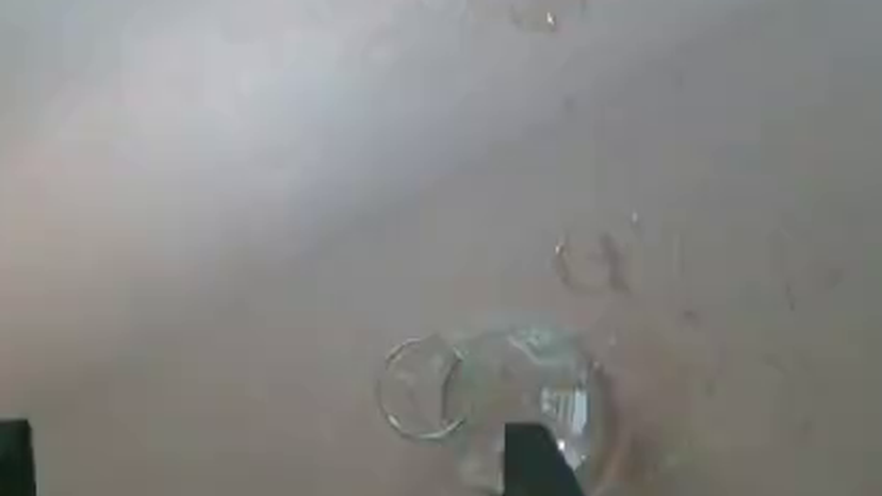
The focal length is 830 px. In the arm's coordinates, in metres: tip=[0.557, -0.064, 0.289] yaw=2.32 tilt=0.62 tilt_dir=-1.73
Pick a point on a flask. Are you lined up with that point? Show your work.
Flask: pixel (508, 397)
Spot straight below the gripper: (546, 441)
Offset right in the image ≈ -0.016 m
Offset up in the image ≈ 0.022 m
Image right, in the arm's axes = (cos(yaw), sin(yaw)) = (cos(2.32), sin(2.32)) = (-0.681, 0.732)
Image up, in the arm's axes = (-sin(yaw), cos(yaw)) = (-0.732, -0.681)
Move = offset right × image right + offset up × image up = -0.016 × (-0.681, 0.732) + 0.022 × (-0.732, -0.681) = (-0.005, -0.027) m
Target = tip + move = (0.557, -0.064) + (-0.005, -0.027) = (0.552, -0.091) m
Distance to move = √((-0.005)² + (-0.027)²) = 0.027 m
Lined up (within 0.02 m)? 0.027 ≥ 0.02, so no
